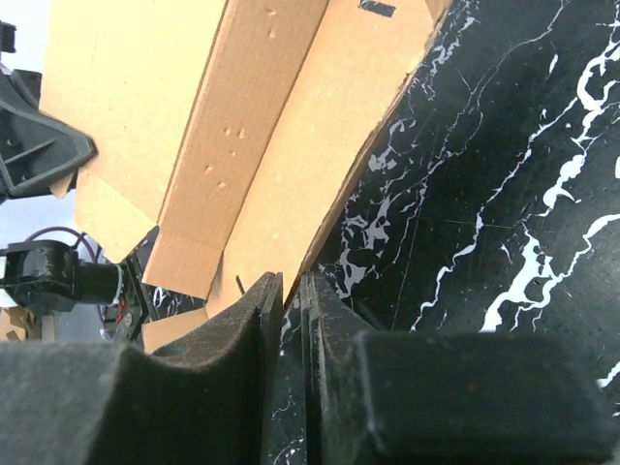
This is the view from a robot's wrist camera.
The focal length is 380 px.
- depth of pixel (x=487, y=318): 21 centimeters
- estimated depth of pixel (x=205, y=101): 21 centimeters
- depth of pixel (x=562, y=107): 20 centimeters
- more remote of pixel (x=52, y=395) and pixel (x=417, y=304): pixel (x=417, y=304)
